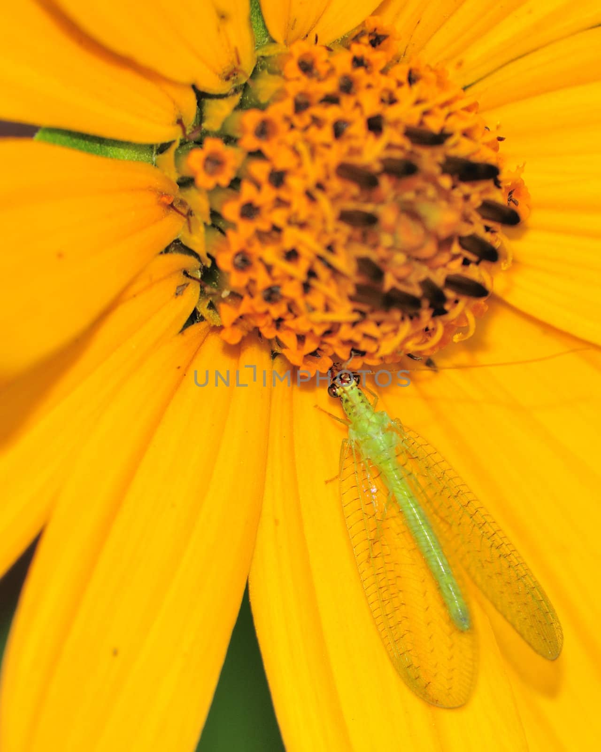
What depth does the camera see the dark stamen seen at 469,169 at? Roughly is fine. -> About 5 cm
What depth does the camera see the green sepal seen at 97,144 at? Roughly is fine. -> About 5 cm
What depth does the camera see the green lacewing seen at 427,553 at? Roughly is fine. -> About 6 cm
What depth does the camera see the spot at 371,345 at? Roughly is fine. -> About 5 cm
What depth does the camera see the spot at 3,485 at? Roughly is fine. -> About 4 cm
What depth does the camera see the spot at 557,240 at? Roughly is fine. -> About 6 cm
